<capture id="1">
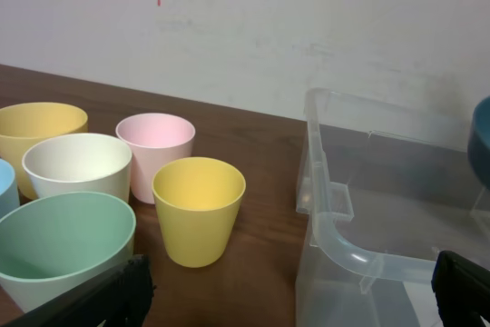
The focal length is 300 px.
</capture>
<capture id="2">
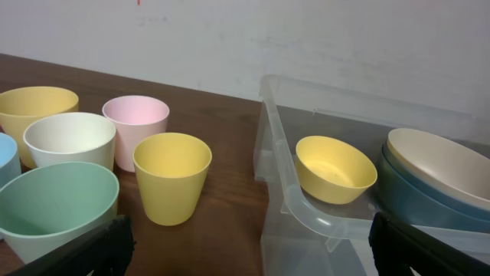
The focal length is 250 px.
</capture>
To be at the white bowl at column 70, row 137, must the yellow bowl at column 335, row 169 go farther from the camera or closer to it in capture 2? closer
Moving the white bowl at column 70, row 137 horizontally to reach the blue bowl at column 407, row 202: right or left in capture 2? right
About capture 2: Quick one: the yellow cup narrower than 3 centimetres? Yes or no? no
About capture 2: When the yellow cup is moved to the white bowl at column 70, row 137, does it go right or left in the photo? left
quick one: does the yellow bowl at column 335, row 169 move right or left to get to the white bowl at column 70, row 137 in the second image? left
